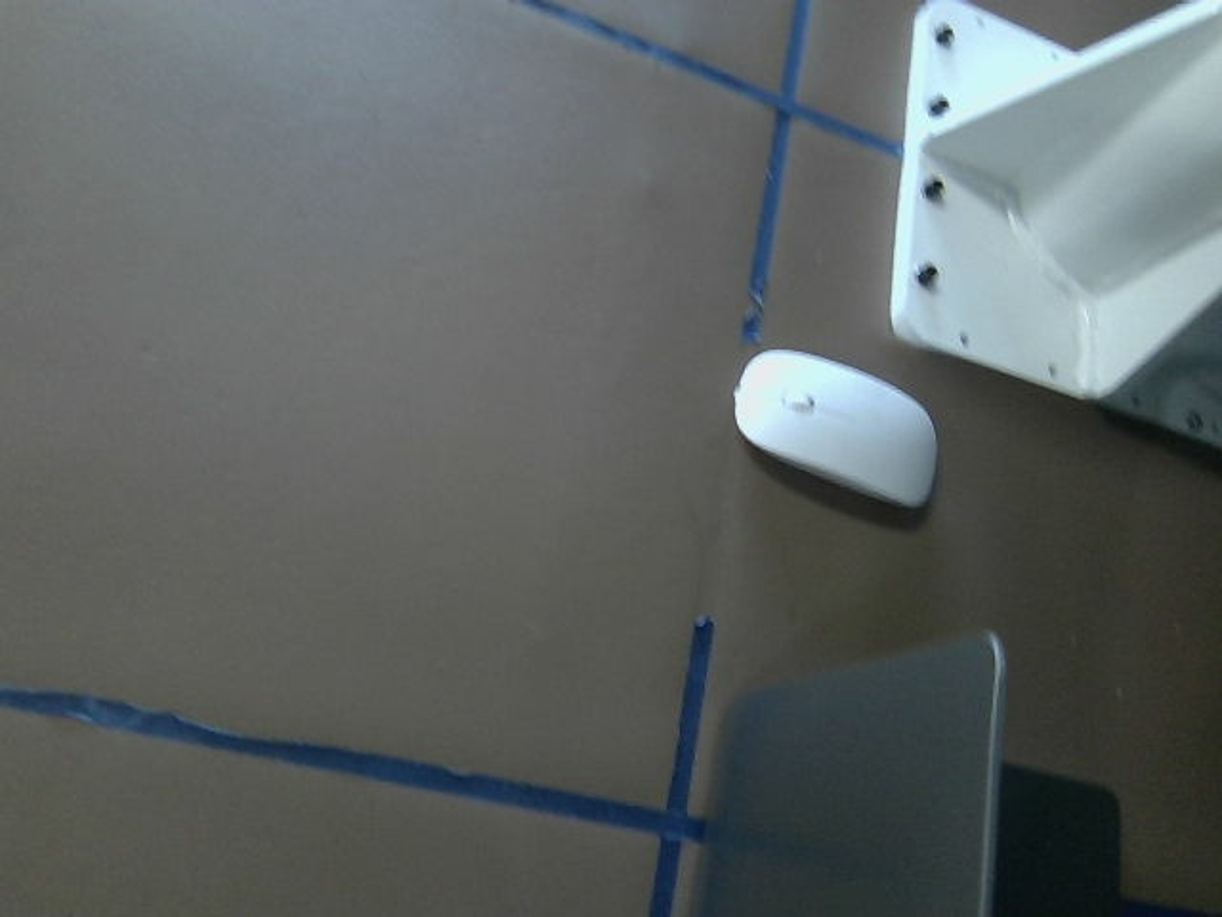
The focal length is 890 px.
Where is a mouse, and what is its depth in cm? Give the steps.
Location: (816, 411)
Endpoints: (739, 383), (935, 462)
Size in pixels = √((935 − 739)² + (462 − 383)²) = 211 px
Real size ≈ 11.0 cm
Distance from the camera = focal length × real size ÷ size in pixels = 890 × 11.0 ÷ 211 = 46.4 cm
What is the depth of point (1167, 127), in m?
0.450
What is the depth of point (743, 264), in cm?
47.0
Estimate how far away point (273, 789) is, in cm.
33.3
